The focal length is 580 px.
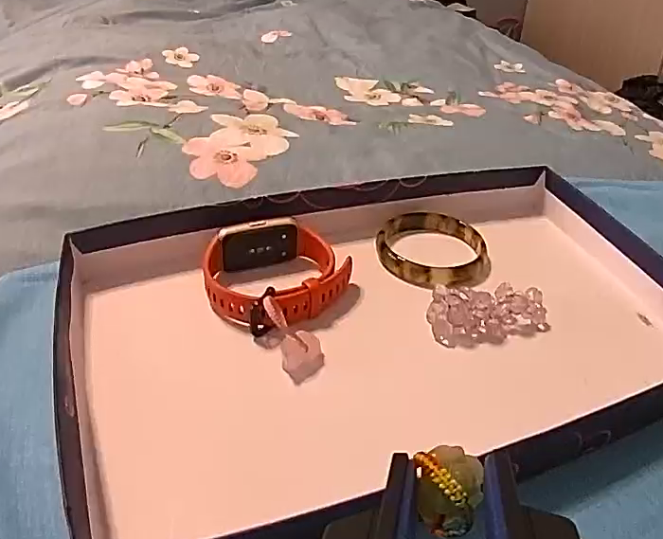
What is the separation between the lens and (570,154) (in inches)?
26.57

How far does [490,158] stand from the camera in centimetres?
61.9

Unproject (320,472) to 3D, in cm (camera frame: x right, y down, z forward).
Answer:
(-0.6, 7.4, 20.7)

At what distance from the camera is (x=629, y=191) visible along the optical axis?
401mm

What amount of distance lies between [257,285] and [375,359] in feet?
0.253

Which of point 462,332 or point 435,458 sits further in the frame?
point 462,332

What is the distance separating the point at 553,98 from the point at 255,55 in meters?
0.503

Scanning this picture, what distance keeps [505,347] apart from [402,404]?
0.063 meters

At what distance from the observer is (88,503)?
176 millimetres

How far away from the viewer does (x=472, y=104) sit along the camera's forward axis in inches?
32.36

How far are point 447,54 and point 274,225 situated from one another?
2.903 feet

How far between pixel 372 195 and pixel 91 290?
0.164m

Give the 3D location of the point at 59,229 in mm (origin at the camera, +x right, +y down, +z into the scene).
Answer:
(-227, -36, 446)

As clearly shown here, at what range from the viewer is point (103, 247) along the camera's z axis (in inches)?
11.33

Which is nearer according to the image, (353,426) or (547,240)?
(353,426)

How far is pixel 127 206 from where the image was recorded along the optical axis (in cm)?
47.2

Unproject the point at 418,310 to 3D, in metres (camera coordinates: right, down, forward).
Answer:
(0.042, 0.020, 0.284)

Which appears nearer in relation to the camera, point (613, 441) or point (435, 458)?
point (435, 458)

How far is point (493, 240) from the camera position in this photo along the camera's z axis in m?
0.340

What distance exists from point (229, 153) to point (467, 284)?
1.033 ft

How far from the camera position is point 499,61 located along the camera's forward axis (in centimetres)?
105.9

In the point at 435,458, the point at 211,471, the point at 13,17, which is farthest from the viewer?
the point at 13,17

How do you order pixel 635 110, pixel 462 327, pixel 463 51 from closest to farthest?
pixel 462 327 < pixel 635 110 < pixel 463 51
